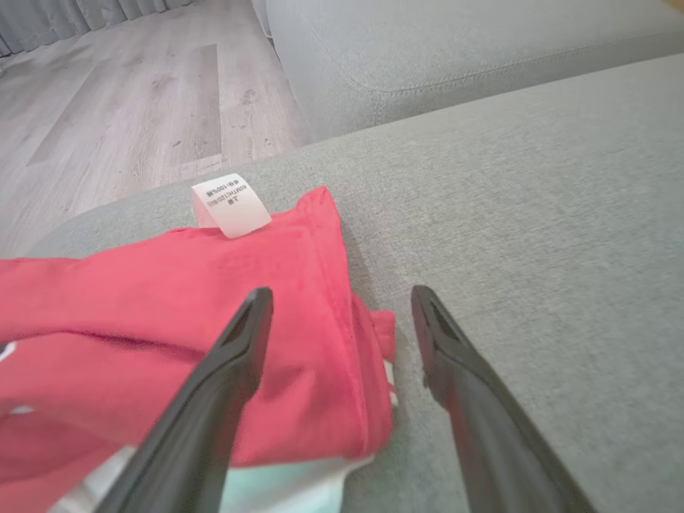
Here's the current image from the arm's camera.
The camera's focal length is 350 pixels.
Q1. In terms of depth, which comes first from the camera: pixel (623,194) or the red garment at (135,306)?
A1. The red garment at (135,306)

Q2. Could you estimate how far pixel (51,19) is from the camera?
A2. Approximately 258.6 cm

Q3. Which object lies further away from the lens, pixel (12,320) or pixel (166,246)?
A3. Pixel (166,246)

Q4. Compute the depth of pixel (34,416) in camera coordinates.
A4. Approximately 12.0 cm

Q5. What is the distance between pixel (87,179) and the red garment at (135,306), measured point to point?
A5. Approximately 122.7 cm

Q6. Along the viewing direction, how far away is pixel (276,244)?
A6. Approximately 17.1 cm

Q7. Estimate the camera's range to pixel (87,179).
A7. Approximately 108.8 cm

